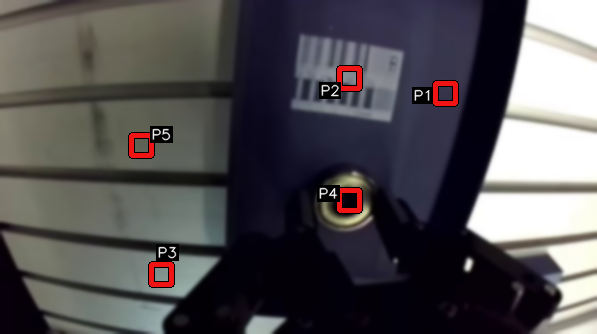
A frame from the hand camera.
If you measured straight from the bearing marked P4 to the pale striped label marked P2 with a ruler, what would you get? 63 millimetres
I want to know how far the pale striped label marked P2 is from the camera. 155 millimetres
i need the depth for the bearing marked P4 176 millimetres
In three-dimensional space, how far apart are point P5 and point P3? 94 millimetres
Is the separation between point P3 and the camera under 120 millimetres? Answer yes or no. No
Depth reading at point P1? 157 millimetres
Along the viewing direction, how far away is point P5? 174 millimetres
